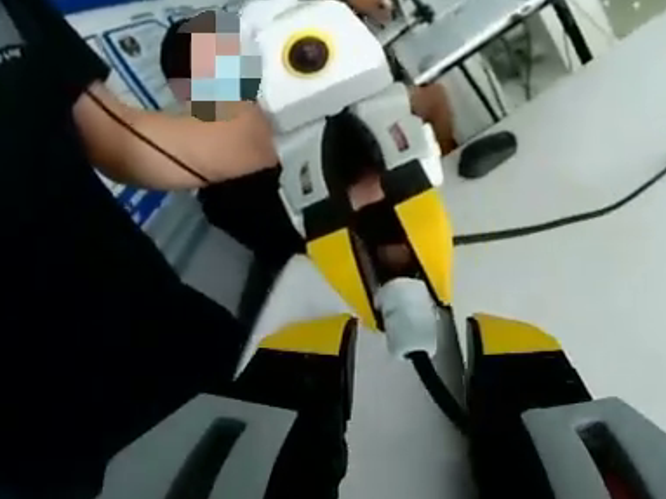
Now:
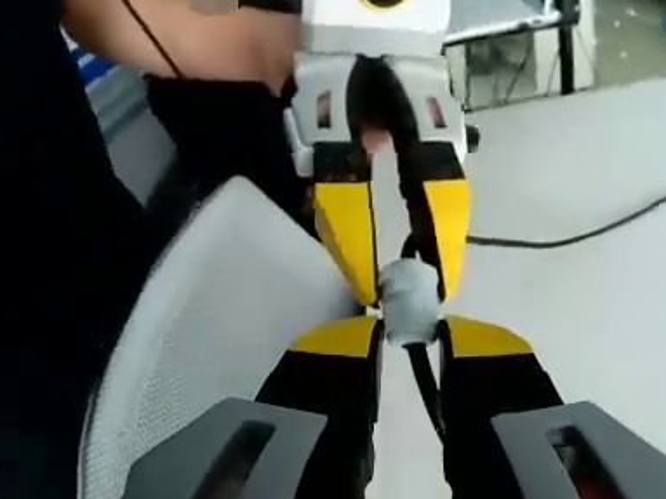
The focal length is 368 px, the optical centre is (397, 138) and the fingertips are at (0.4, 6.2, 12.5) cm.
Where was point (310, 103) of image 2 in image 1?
[294, 176]
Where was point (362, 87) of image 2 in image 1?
[336, 143]
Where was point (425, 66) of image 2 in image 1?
[382, 100]
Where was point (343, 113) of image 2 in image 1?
[320, 175]
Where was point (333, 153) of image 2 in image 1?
[318, 212]
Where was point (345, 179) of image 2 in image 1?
[331, 230]
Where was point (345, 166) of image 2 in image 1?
[330, 218]
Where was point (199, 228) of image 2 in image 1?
[270, 313]
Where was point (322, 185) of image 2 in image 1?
[312, 242]
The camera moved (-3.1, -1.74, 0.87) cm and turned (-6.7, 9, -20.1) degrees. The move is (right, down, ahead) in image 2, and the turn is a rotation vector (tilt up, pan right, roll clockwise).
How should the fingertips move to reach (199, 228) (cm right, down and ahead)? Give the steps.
Match in image 1: (270, 313)
Lens distortion: too large to triangulate
Depth by eye ≈ 26.8 cm
Right of the camera ≈ -16.5 cm
Down from the camera ≈ 7.5 cm
From the fingertips = (right, down, depth) - fingertips = (-16.5, 7.5, 26.8) - (0.4, 6.2, 12.5) = (-16.9, 1.3, 14.3) cm
Would closing now pinch that exact spot? no
